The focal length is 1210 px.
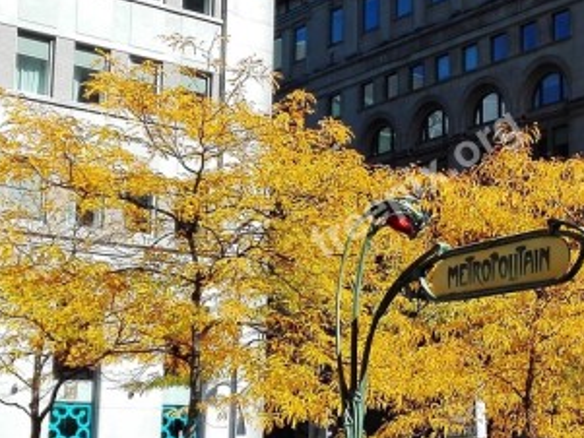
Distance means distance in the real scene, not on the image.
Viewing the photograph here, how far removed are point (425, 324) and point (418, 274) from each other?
10.2 metres

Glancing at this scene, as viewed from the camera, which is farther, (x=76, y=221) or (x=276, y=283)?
(x=76, y=221)

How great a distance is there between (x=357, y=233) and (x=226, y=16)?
50.8ft

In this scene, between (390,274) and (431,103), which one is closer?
(390,274)

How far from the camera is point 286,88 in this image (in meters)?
79.5

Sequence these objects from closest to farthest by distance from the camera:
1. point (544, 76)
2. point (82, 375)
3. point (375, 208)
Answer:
point (375, 208)
point (82, 375)
point (544, 76)

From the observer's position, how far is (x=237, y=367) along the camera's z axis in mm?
22172

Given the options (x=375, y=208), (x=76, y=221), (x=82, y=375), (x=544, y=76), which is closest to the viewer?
(x=375, y=208)

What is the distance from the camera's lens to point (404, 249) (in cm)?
2650

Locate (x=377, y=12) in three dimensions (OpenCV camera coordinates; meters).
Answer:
(5.15, -12.40, 73.20)

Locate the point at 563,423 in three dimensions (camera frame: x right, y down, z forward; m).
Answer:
(6.27, 4.75, 27.45)

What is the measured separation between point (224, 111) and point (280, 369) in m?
4.65

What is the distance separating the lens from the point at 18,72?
33.4 meters

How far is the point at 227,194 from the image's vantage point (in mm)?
20882

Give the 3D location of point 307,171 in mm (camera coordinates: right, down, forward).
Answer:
(280, -815, 21036)

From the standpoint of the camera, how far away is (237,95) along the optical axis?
2552 centimetres

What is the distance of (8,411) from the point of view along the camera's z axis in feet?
105

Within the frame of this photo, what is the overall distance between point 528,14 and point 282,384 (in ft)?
146

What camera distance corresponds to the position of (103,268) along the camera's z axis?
21814 mm

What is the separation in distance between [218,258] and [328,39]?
188 feet

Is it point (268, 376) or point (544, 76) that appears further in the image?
point (544, 76)

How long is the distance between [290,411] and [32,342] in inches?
188

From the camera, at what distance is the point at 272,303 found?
932 inches
